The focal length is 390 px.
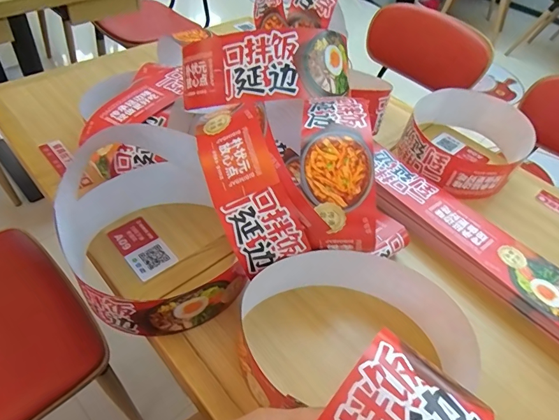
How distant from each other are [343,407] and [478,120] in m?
0.73

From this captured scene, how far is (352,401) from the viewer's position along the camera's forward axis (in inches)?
9.48

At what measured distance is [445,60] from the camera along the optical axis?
45.62 inches

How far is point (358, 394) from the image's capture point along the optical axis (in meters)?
0.24

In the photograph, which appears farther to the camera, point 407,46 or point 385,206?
point 407,46

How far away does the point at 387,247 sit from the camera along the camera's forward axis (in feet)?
1.78

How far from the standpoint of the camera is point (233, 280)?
45.7 cm

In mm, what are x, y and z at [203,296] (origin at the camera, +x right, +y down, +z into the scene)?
(-84, 94, 426)

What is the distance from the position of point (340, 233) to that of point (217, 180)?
15.0 cm

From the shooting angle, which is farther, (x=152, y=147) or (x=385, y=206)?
(x=385, y=206)

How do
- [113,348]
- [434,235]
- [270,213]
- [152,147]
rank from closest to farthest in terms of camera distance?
[270,213] < [152,147] < [434,235] < [113,348]

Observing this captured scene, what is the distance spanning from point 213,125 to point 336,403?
34.3cm

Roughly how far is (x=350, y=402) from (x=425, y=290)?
283mm

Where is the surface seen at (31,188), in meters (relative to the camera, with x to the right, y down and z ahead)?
(-0.900, -0.078, 1.372)

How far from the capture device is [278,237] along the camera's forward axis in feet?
1.43

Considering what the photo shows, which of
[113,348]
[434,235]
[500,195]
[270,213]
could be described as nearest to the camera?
[270,213]

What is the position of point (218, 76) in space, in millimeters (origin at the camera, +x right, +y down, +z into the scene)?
(-75, -162, 478)

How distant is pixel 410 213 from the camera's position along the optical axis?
0.59 metres

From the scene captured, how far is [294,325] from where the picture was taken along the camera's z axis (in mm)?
496

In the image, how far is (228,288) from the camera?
17.91 inches

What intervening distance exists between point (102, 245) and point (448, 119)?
0.68 metres

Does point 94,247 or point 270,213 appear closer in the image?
point 270,213

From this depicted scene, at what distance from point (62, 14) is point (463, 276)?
128.8cm
